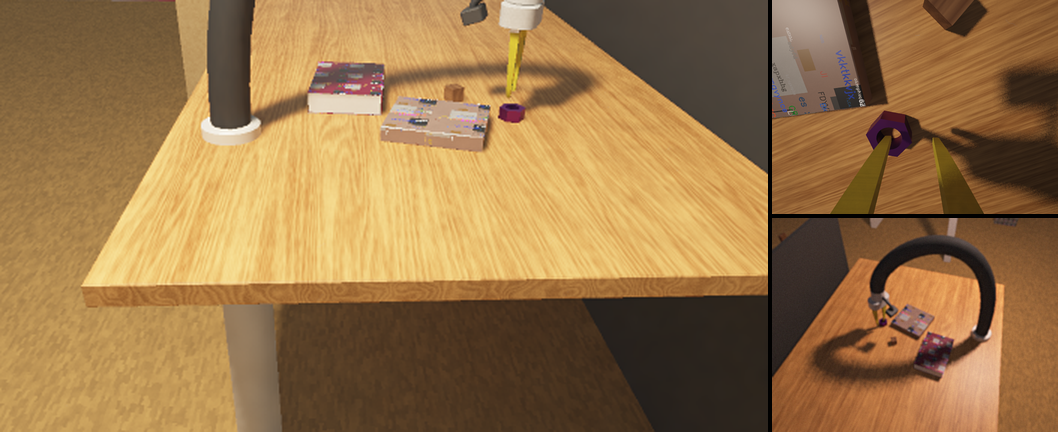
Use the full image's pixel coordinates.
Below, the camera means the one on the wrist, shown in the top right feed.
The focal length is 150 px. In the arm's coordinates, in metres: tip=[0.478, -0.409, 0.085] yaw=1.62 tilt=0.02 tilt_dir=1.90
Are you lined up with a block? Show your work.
Block: pixel (946, 10)
Going straight down, the gripper lands at: (912, 120)
Offset right in the image ≈ 0.020 m
Offset up in the image ≈ 0.097 m
Image right, in the arm's axes = (cos(yaw), sin(yaw)) = (cos(1.62), sin(1.62)) = (-0.049, 0.999)
Image up, in the arm's axes = (-sin(yaw), cos(yaw)) = (-0.999, -0.049)
Move = offset right × image right + offset up × image up = 0.020 × (-0.049, 0.999) + 0.097 × (-0.999, -0.049) = (-0.098, 0.015) m
New position = tip + move = (0.478, -0.409) + (-0.098, 0.015) = (0.380, -0.394) m
Distance to move = √((-0.098)² + 0.015²) = 0.099 m
Lined up (within 0.02 m)? 0.099 ≥ 0.02, so no
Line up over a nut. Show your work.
Nut: pixel (893, 122)
Going straight down, the gripper lands at: (912, 120)
Offset right in the image ≈ -0.018 m
Offset up in the image ≈ 0.007 m
Image right, in the arm's axes = (cos(yaw), sin(yaw)) = (cos(1.62), sin(1.62)) = (-0.049, 0.999)
Image up, in the arm's axes = (-sin(yaw), cos(yaw)) = (-0.999, -0.049)
Move = offset right × image right + offset up × image up = -0.018 × (-0.049, 0.999) + 0.007 × (-0.999, -0.049) = (-0.006, -0.018) m
New position = tip + move = (0.478, -0.409) + (-0.006, -0.018) = (0.472, -0.427) m
Distance to move = √((-0.006)² + (-0.018)²) = 0.019 m
Lined up before the move (within 0.02 m)? 0.019 < 0.02, so yes
